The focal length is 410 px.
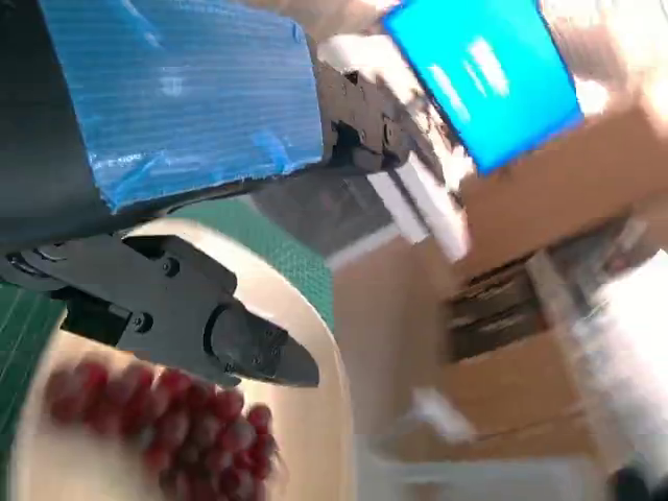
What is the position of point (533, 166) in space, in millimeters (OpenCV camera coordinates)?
(1551, -668, 3135)

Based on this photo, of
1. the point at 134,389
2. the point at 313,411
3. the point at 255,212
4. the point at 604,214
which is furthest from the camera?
the point at 604,214

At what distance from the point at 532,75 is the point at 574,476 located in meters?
1.060

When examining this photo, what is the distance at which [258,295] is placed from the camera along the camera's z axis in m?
0.346

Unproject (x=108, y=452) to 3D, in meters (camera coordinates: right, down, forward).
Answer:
(-0.122, 0.108, 0.220)

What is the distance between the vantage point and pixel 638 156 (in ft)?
9.430

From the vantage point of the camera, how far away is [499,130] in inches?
52.89

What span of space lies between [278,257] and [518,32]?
1098mm

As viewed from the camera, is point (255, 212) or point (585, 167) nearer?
point (255, 212)

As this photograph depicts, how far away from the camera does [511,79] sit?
1.234 meters

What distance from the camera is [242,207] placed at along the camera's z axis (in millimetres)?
470

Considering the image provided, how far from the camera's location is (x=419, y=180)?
1.266 meters

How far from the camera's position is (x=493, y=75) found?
4.065ft

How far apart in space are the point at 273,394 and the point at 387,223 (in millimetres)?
1172

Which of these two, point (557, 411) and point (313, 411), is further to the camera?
point (557, 411)

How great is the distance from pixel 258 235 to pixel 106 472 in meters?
0.287

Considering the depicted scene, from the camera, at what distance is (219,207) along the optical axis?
1.420 ft
